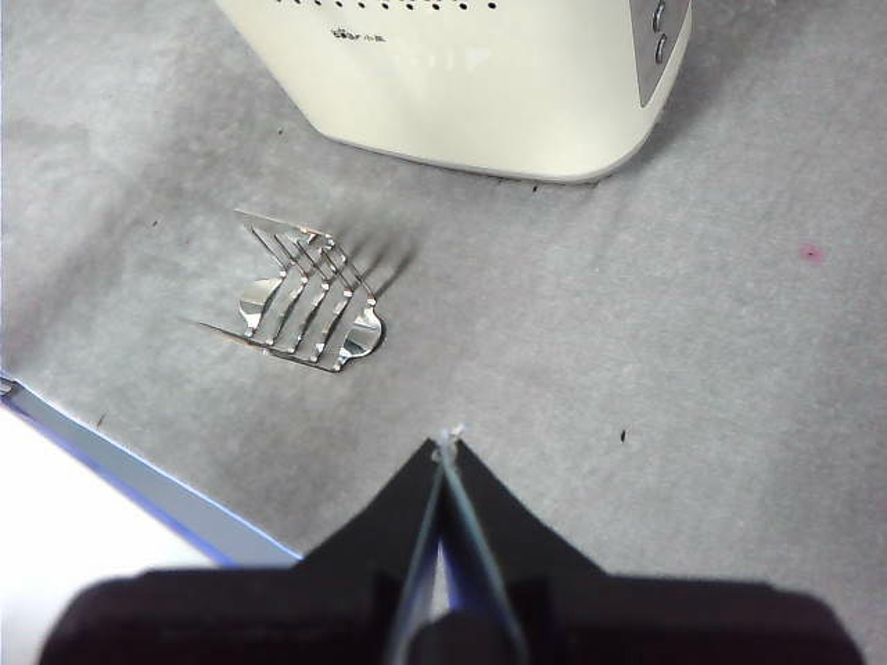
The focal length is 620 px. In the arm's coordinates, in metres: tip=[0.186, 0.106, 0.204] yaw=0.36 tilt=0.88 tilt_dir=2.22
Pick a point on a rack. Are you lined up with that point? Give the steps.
Rack: pixel (308, 291)
Spot straight below the gripper: (581, 559)
Offset right in the image ~ -0.166 m
Offset up in the image ~ 0.172 m
Image right, in the arm's axes = (cos(yaw), sin(yaw)) = (cos(0.36), sin(0.36)) = (0.936, 0.352)
Image up, in the arm's axes = (-sin(yaw), cos(yaw)) = (-0.352, 0.936)
Move = offset right * image right + offset up * image up = -0.166 * (0.936, 0.352) + 0.172 * (-0.352, 0.936) = (-0.216, 0.103) m
New position = tip + move = (0.186, 0.106) + (-0.216, 0.103) = (-0.030, 0.209) m
Distance to move = sqrt((-0.216)**2 + 0.103**2) = 0.239 m
Lined up (within 0.02 m)? 0.239 >= 0.02, so no
